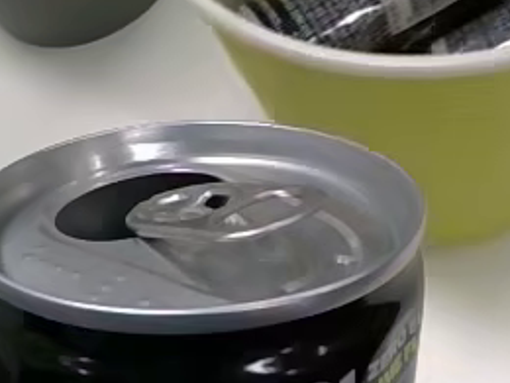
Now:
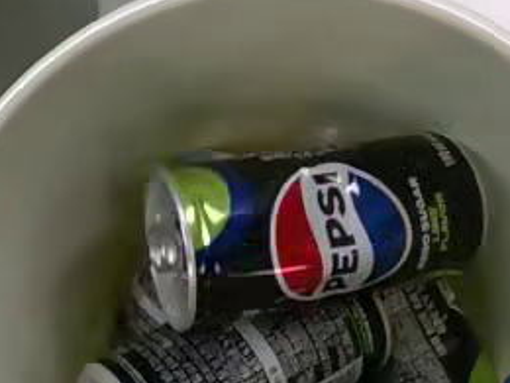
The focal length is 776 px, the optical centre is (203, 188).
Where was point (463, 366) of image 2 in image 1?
out of view
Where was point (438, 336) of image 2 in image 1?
out of view
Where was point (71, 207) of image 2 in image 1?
out of view
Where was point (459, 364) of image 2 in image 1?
out of view
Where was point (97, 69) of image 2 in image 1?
out of view
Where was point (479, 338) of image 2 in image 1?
out of view
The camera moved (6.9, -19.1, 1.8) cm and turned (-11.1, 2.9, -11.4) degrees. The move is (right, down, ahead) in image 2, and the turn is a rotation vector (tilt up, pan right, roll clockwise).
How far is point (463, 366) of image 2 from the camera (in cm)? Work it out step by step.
In image 1: out of view, so can't triangulate
Estimated depth: about 30.3 cm
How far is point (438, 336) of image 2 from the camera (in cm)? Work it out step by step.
In image 1: out of view, so can't triangulate
Estimated depth: about 30.3 cm
